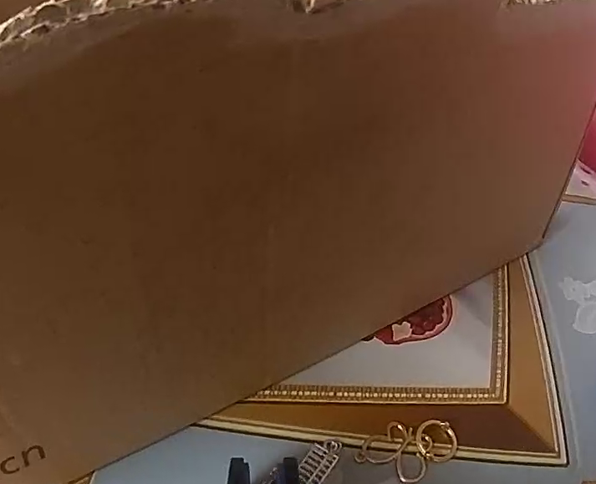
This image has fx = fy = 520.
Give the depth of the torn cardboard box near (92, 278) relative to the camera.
8.6 centimetres.
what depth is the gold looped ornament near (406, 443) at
13.3 centimetres.
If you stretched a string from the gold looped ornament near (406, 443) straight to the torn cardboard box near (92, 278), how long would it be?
9.6 centimetres.
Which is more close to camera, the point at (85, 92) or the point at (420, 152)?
The point at (85, 92).
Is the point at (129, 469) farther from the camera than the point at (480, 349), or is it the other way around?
The point at (480, 349).
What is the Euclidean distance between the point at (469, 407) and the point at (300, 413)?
5.2 centimetres.
